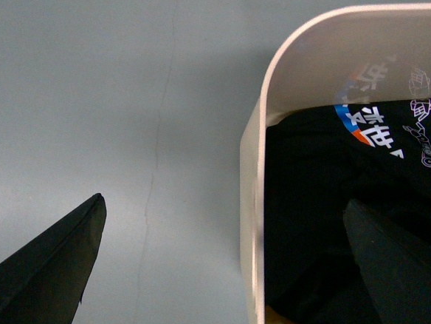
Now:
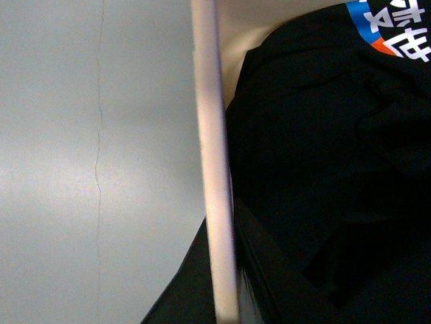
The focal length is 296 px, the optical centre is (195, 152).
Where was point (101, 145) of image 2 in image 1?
[153, 185]
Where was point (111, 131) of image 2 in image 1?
[163, 174]
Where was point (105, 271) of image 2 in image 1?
[144, 302]
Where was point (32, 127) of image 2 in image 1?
[95, 164]
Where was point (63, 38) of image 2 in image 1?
[132, 93]
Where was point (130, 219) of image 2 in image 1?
[172, 254]
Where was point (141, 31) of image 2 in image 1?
[198, 93]
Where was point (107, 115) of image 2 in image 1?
[161, 160]
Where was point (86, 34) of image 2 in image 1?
[152, 91]
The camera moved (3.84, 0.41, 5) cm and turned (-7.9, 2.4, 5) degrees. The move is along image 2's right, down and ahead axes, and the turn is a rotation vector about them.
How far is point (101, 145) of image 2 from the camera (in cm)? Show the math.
In image 1: (153, 185)
Lens distortion: small
Corrected for the turn = (153, 185) rotated by (7.9, -2.4, -5) degrees = (142, 148)
Shift in x = 142 - 101 = 41 px
Pixels from centre = 142 - 195 = -53 px
Depth = (focal length · move right - pixels from centre · move ahead) / shift = (296 · 3.84 - (-53) · 5) / 41 = (1136.64 - (-265)) / 41 = 1401.64 / 41 = 34.2 cm
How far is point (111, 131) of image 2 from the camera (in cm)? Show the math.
In image 1: (163, 174)
Lens distortion: small
Corrected for the turn = (163, 174) rotated by (7.9, -2.4, -5) degrees = (151, 136)
Shift in x = 151 - 111 = 40 px
Pixels from centre = 151 - 195 = -44 px
Depth = (focal length · move right - pixels from centre · move ahead) / shift = (296 · 3.84 - (-44) · 5) / 40 = (1136.64 - (-220)) / 40 = 1356.64 / 40 = 33.9 cm
